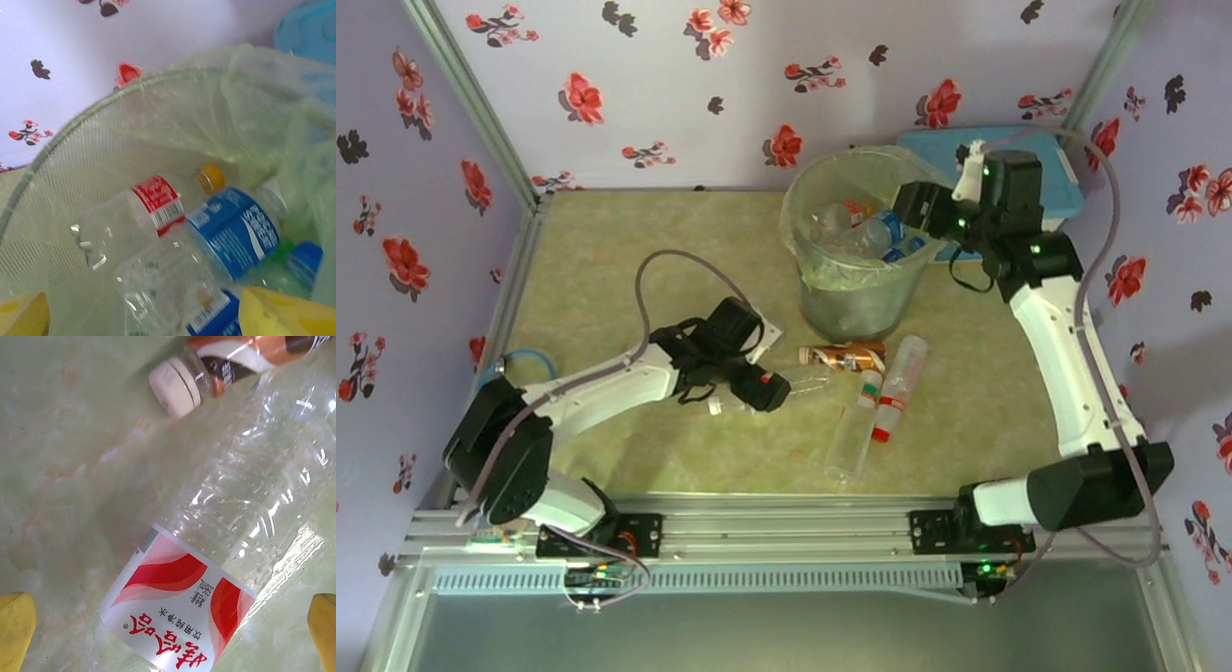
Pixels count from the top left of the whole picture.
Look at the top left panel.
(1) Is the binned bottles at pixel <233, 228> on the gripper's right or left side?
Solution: Right.
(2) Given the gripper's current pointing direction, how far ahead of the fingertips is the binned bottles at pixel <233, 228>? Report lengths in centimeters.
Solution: 11.4 cm.
